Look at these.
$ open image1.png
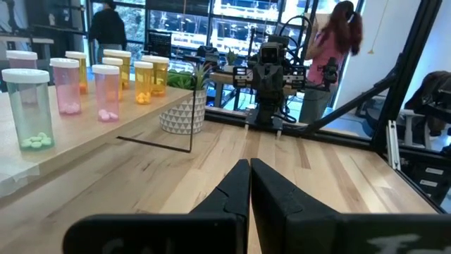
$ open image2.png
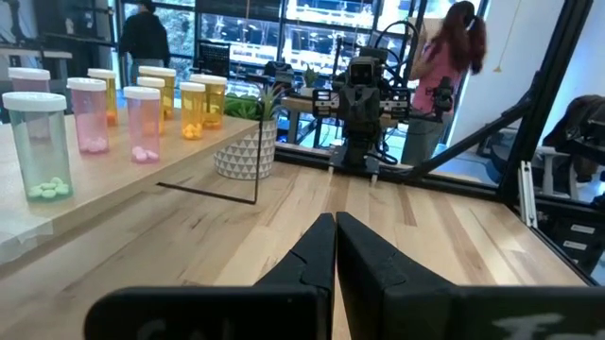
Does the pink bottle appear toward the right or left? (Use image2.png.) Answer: left
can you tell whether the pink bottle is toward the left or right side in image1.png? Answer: left
